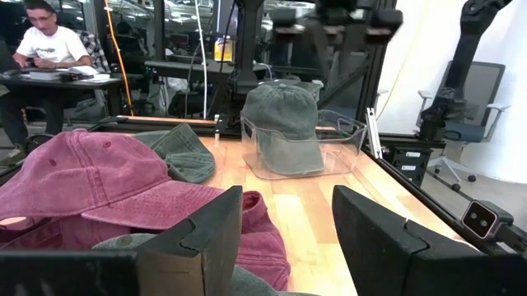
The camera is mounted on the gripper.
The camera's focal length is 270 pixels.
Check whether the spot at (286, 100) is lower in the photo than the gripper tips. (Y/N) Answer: N.
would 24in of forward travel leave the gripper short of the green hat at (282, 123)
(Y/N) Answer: N.
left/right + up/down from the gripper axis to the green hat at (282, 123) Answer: 0.9in right; 3.1in down.
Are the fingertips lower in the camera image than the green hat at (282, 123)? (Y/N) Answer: Y.
